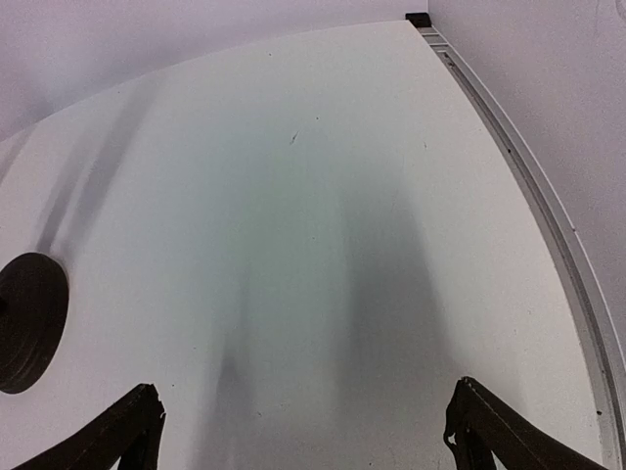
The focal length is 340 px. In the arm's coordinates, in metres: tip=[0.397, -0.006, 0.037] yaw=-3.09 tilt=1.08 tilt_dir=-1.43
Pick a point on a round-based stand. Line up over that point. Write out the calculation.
Round-based stand: pixel (33, 281)
Going straight down, the gripper lands at: (322, 416)
Offset right in the image ≈ -0.199 m
Offset up in the image ≈ 0.069 m
Image right, in the arm's axes = (cos(yaw), sin(yaw)) = (cos(-3.09), sin(-3.09)) = (-0.999, -0.052)
Image up, in the arm's axes = (-sin(yaw), cos(yaw)) = (0.052, -0.999)
Move = offset right × image right + offset up × image up = -0.199 × (-0.999, -0.052) + 0.069 × (0.052, -0.999) = (0.202, -0.059) m
Goal = tip + move = (0.397, -0.006) + (0.202, -0.059) = (0.599, -0.065) m
Distance to move = √(0.202² + (-0.059)²) = 0.210 m
Lined up to begin with (within 0.02 m)? 0.210 ≥ 0.02, so no
